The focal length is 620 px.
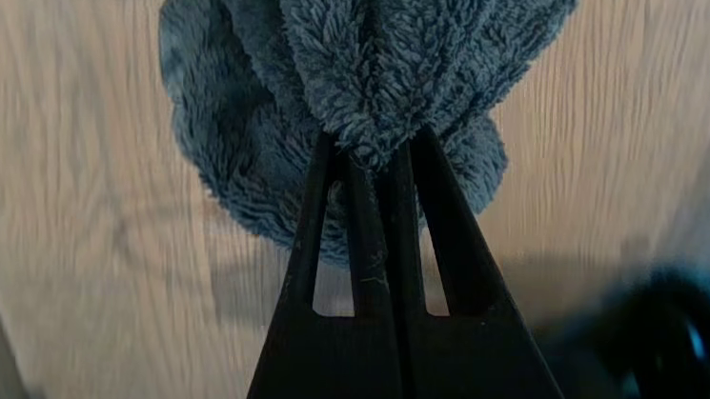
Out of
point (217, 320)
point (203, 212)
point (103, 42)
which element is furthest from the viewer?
point (217, 320)

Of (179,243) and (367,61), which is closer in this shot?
(367,61)

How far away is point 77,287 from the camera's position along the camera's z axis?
0.53 meters

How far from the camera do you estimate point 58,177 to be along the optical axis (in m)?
0.46

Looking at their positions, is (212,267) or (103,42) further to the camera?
(212,267)

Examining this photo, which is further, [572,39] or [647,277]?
[647,277]

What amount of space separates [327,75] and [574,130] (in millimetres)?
399

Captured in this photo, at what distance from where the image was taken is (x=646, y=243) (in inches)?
21.64

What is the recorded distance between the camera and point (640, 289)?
0.58 m

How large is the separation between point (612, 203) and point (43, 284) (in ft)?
1.58

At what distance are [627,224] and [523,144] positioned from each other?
0.13 m

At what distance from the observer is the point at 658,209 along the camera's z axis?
52.7 centimetres

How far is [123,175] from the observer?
0.46 metres

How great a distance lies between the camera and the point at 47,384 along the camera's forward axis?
0.60 m

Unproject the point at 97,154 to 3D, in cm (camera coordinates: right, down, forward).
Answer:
(-19.1, -3.3, 45.0)

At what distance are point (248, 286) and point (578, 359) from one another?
11.35 inches

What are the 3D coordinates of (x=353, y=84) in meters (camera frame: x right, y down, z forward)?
(0.000, -0.021, 0.113)

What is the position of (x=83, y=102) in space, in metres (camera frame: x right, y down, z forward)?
(-0.191, -0.068, 0.423)

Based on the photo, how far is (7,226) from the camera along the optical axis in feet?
1.58

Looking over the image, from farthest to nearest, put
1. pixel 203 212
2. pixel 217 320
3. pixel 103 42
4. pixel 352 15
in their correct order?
pixel 217 320
pixel 203 212
pixel 103 42
pixel 352 15

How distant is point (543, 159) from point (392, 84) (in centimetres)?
39.9

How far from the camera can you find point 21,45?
1.291 feet

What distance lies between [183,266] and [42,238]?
0.12 meters
